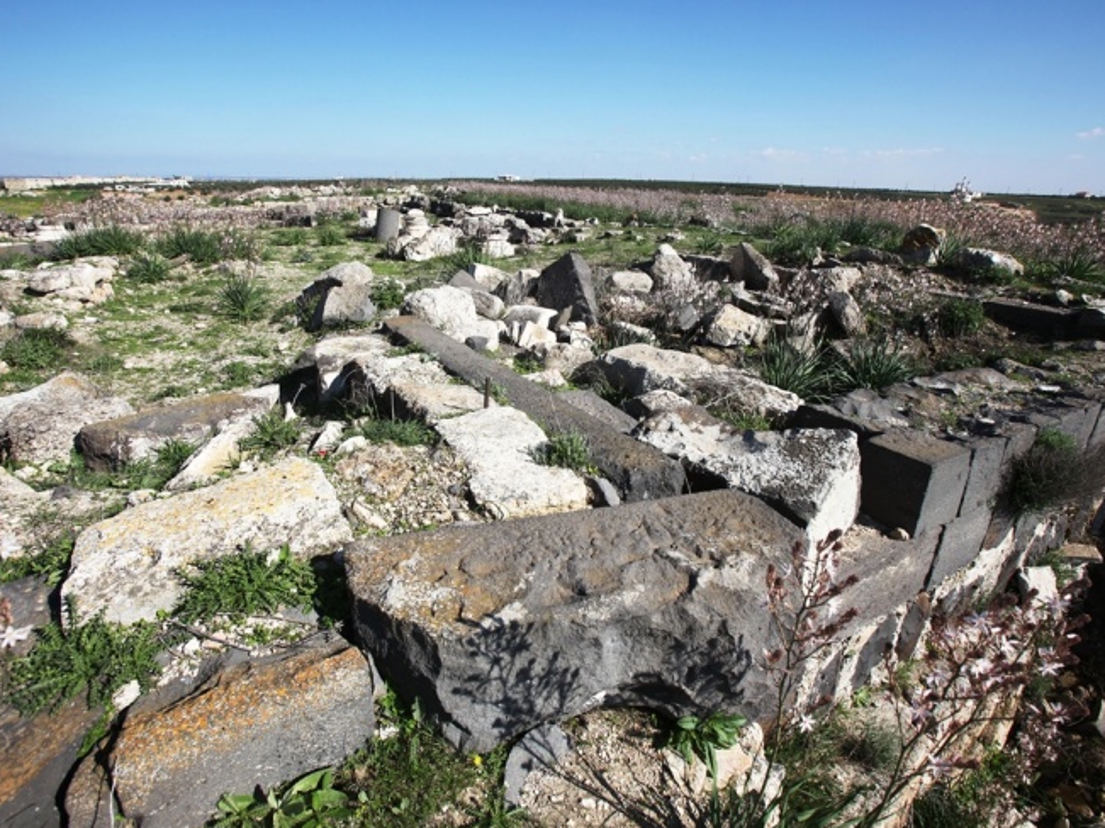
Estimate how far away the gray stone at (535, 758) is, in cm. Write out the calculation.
Endpoints: (503, 796), (568, 736)
Physical size ≈ 31.7 cm
Apparent size = √((568 - 503)² + (796 - 736)²) = 88 px
Focal length ≈ 630 px
Distance from the camera = focal length · physical size / apparent size = 630 · 31.7 / 88 = 226.9 cm
